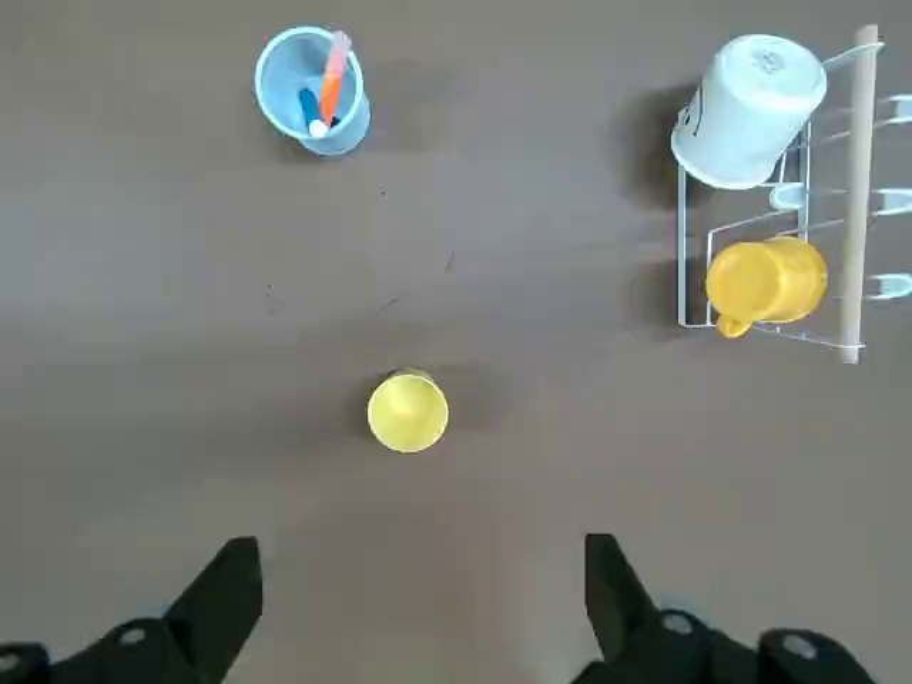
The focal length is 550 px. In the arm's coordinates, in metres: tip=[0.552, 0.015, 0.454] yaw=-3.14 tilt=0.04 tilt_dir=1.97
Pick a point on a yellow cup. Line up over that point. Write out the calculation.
Yellow cup: at (408, 413)
Spot straight below the gripper: (445, 333)
Offset right in the picture ≈ -0.038 m
Offset up in the picture ≈ -0.076 m
Picture right, in the arm's axes = (cos(yaw), sin(yaw)) = (cos(-3.14), sin(-3.14)) = (-1.000, -0.002)
Picture up, in the arm's axes = (-sin(yaw), cos(yaw)) = (0.002, -1.000)
Move = offset right × picture right + offset up × picture up = -0.038 × (-1.000, -0.002) + (-0.076) × (0.002, -1.000) = (0.038, 0.076) m
Target = tip + move = (0.552, 0.015) + (0.038, 0.076) = (0.590, 0.091) m
Length of the move = √(0.038² + 0.076²) = 0.085 m
Lined up to begin with (within 0.02 m)? 0.085 ≥ 0.02, so no
